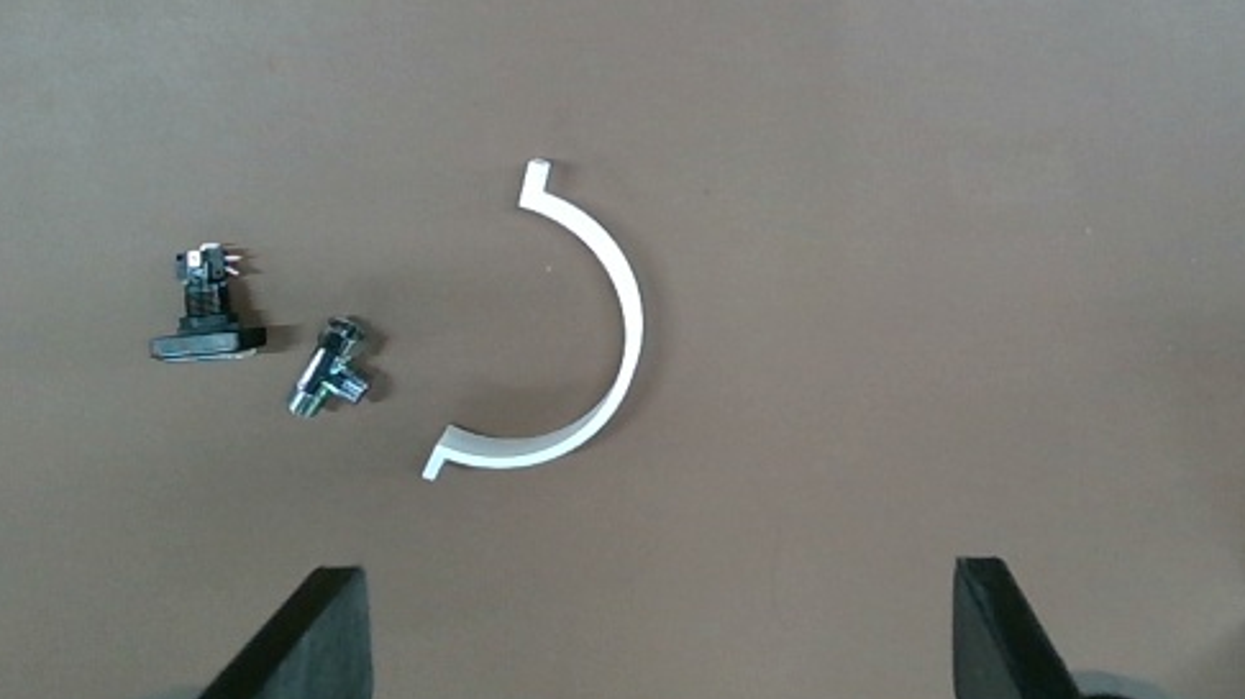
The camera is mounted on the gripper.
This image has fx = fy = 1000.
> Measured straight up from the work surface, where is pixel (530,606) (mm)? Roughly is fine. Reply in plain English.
It's 0 mm up.
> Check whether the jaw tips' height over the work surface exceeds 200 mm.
Yes.
